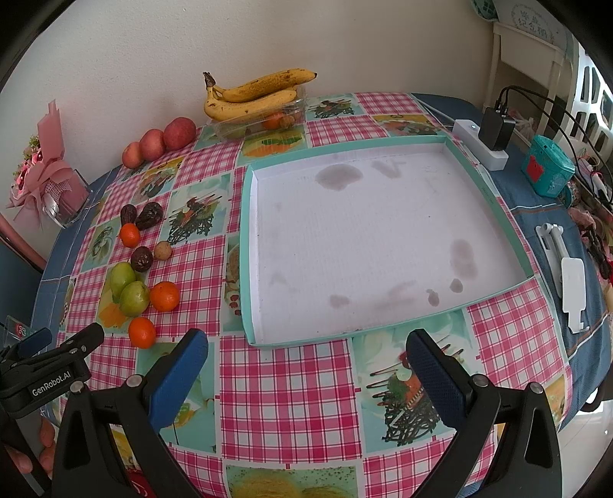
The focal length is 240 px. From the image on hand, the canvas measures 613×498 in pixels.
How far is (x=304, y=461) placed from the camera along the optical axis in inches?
5.60

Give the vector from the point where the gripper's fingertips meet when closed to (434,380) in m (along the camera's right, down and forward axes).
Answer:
(0.048, 0.009, -0.057)

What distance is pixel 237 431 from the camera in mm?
164

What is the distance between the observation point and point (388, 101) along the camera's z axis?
15.52 inches

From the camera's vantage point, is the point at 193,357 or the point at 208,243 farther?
the point at 208,243

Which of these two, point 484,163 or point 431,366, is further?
point 484,163

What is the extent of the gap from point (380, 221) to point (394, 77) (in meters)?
0.435

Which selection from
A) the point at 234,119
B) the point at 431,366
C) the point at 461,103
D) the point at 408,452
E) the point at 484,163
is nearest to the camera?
the point at 431,366

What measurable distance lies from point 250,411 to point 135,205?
411mm

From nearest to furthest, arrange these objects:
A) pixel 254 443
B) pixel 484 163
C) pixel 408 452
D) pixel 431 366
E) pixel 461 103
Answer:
pixel 431 366, pixel 408 452, pixel 254 443, pixel 484 163, pixel 461 103

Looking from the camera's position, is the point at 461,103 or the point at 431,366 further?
the point at 461,103

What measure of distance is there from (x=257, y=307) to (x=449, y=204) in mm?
248

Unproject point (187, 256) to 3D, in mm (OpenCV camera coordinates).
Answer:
(-149, -8, 271)

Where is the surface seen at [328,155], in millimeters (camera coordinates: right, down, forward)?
(31, -144, 289)

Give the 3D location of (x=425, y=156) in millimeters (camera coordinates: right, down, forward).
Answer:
(174, -155, 283)

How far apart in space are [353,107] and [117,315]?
0.553 m

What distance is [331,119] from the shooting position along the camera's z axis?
15.02 inches

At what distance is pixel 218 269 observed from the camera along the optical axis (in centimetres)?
25.3

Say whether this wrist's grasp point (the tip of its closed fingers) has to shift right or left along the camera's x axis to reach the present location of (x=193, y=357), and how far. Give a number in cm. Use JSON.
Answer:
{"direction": "left", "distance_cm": 5.0}

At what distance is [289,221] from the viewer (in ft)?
0.863

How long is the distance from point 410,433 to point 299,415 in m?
0.096

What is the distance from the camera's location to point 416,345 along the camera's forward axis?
90mm

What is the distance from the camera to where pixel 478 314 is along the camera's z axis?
18.0 centimetres

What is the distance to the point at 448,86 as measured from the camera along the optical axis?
1.268 ft

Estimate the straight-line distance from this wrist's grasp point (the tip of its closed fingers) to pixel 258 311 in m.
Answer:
0.100

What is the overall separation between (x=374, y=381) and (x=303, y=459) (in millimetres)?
91

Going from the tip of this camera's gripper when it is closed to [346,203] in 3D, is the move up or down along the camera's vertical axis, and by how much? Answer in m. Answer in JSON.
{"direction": "up", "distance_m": 0.105}
